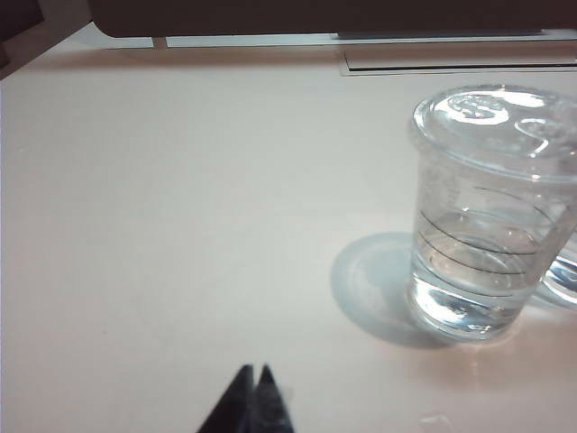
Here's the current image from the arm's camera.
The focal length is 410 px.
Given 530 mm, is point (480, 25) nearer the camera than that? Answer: No.
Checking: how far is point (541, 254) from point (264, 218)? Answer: About 203 mm.
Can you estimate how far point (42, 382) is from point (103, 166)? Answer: About 238 mm.
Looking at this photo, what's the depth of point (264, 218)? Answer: About 340 mm.
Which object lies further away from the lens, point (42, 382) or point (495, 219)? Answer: Point (42, 382).
